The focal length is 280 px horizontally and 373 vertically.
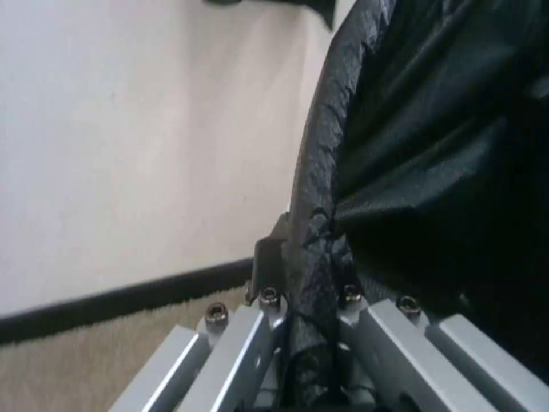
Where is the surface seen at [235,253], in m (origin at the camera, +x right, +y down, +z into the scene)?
(-0.081, 0.073, 0.602)

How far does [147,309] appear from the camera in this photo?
1.841 feet

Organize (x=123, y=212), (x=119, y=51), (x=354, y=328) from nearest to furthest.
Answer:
1. (x=354, y=328)
2. (x=119, y=51)
3. (x=123, y=212)

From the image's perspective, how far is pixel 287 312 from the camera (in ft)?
0.324

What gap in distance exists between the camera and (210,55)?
41.8 centimetres

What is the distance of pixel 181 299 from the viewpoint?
580mm

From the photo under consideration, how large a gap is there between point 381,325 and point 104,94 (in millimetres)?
441

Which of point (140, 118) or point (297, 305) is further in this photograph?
point (140, 118)

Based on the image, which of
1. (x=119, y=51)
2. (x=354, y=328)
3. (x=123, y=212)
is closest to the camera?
(x=354, y=328)

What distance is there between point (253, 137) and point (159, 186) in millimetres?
175

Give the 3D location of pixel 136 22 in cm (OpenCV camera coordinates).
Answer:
(-18.2, -18.7, 36.8)

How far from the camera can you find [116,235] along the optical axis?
19.35 inches

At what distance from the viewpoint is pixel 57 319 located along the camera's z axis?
0.506 meters

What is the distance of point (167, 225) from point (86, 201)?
0.132 m

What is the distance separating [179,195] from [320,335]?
17.72 inches

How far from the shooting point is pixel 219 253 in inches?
23.10

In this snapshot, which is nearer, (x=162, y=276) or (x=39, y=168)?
(x=39, y=168)

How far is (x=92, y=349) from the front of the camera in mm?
500

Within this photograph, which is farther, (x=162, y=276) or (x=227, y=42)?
(x=162, y=276)

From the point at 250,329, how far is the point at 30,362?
1.950 feet

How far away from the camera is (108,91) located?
394 millimetres

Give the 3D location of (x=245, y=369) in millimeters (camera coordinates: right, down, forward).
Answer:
(-8, 34, 77)
